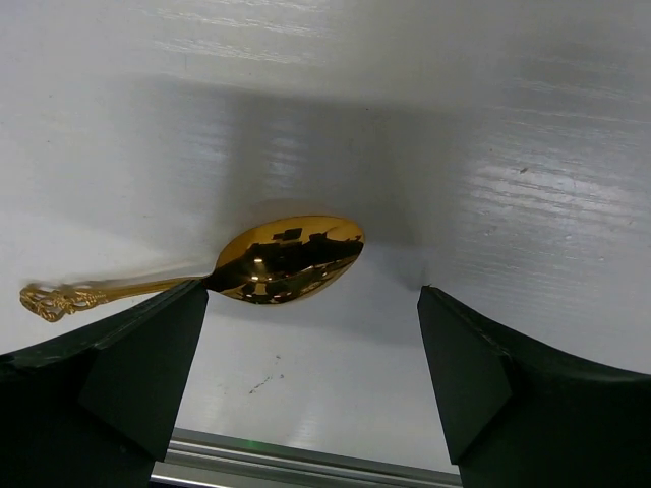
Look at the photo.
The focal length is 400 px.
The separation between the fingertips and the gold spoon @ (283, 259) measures 17mm.
